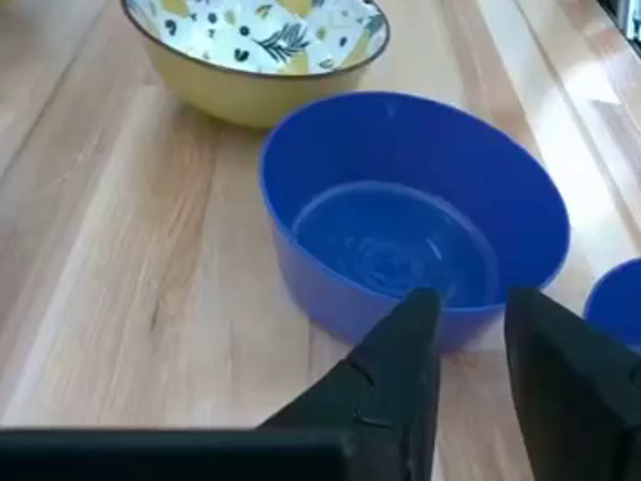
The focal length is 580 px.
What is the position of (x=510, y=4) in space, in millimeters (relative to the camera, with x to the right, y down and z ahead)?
(166, -208, 482)

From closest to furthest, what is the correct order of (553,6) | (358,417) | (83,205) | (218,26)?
(358,417)
(83,205)
(218,26)
(553,6)

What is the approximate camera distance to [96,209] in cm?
25.5

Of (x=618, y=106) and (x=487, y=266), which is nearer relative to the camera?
(x=487, y=266)

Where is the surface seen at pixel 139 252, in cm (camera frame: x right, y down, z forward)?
(-6.9, 0.4, 24.2)

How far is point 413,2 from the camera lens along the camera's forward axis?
0.45 metres

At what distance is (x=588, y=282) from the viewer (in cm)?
26.7

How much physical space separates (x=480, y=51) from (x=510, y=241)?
8.39 inches

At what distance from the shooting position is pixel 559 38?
17.79 inches

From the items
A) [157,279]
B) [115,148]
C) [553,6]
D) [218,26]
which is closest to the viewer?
[157,279]

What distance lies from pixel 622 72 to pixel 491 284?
0.942 feet

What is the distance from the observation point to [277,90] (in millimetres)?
257

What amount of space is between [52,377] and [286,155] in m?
0.11

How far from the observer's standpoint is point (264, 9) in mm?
323

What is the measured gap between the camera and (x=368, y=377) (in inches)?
2.74

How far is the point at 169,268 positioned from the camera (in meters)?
0.24

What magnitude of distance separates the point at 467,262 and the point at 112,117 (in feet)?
0.60

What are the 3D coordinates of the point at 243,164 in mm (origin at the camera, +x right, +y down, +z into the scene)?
(-36, -37, 288)

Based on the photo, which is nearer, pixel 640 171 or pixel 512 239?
pixel 512 239

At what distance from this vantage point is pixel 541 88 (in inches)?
15.25

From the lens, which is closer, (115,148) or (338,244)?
(338,244)

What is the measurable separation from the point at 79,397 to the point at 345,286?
0.09m

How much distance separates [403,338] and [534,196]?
0.18 m
